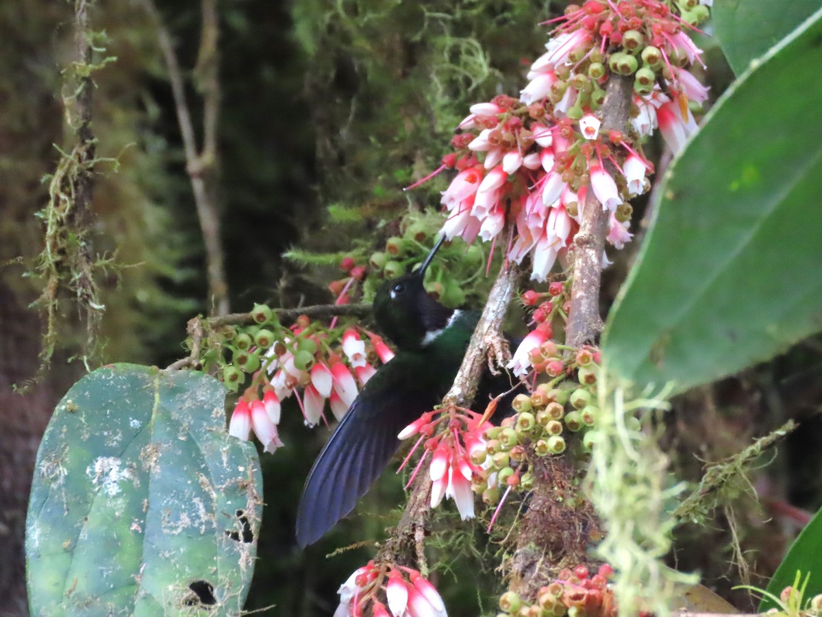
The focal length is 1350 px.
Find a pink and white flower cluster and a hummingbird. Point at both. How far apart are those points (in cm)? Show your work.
Pink and white flower cluster: pixel (307, 378), depth ≈ 46.1 cm
Hummingbird: pixel (390, 399), depth ≈ 49.6 cm
Gap in the image plane ≈ 2.9 cm
Depth gap = 49.6 - 46.1 = 3.5 cm
Straight-line distance = sqrt(gap in the image plane^2 + depth gap^2) = sqrt(2.9^2 + 3.5^2) = 4.5 cm
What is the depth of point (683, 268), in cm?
30.4
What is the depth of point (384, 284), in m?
0.51
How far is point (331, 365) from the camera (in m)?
0.47
